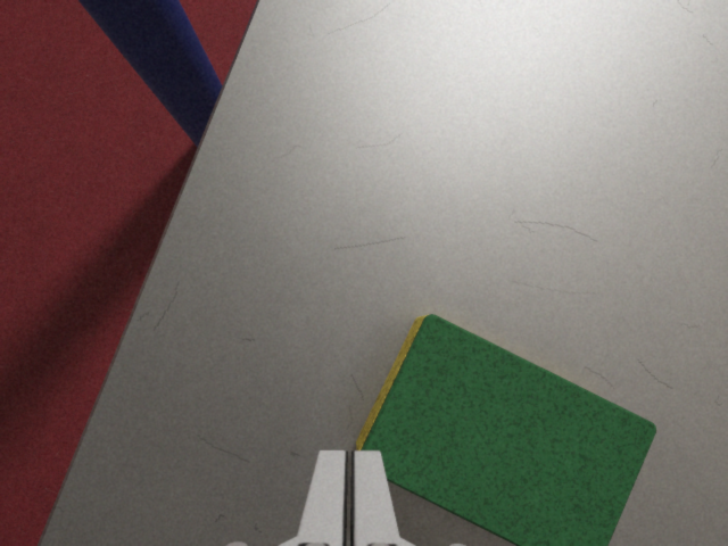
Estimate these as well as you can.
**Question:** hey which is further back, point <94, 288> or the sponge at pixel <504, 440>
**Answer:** Point <94, 288>.

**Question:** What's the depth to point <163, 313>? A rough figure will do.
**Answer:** ~26 cm.

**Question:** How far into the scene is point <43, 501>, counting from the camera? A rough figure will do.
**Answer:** ~101 cm.

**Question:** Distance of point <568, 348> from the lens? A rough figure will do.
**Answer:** ~26 cm.

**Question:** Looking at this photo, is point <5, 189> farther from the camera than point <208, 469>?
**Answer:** Yes.

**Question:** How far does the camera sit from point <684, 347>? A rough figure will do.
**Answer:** ~26 cm.

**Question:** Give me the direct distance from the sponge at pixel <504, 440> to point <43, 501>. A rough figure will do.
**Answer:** ~106 cm.

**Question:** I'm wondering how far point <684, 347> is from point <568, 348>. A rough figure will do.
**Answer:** ~5 cm.

